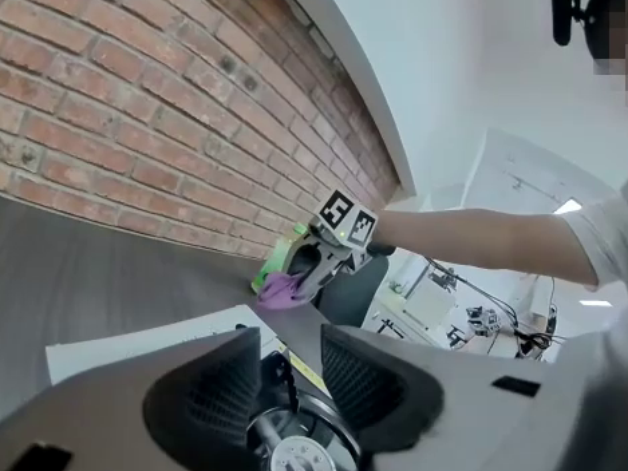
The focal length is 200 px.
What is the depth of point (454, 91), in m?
0.80
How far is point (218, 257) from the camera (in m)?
0.57
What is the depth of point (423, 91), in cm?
62.1
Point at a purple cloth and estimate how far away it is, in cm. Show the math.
Position in the image: (279, 289)
Opposite edges: (283, 273), (283, 308)
Apparent size = 308 - 273 = 35 px
True size: about 5.9 cm
Distance from the camera = focal length * true size / apparent size = 200 * 5.9 / 35 = 33.7 cm
